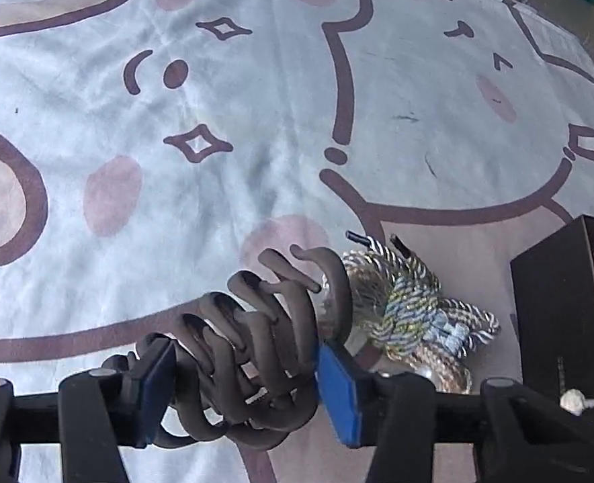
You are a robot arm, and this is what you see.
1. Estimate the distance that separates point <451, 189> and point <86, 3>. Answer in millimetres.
~275 millimetres
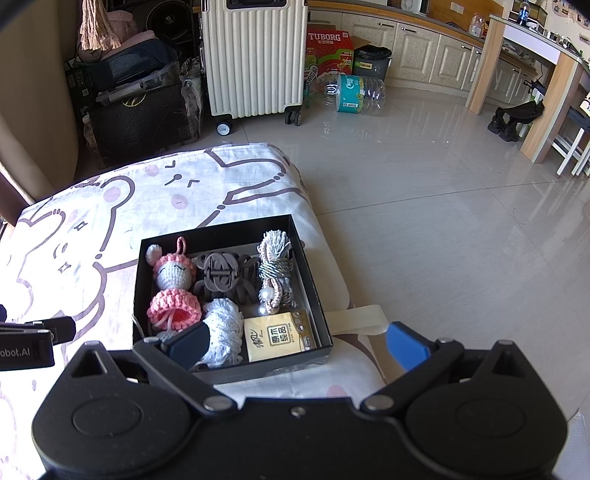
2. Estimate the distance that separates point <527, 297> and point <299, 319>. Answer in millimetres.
~685 millimetres
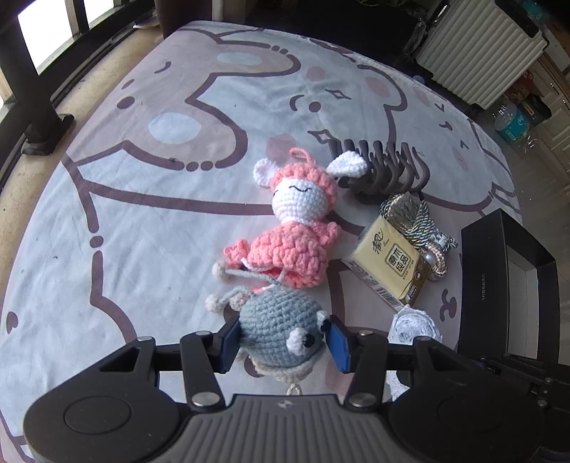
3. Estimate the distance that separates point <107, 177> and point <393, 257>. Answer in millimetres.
~283 millimetres
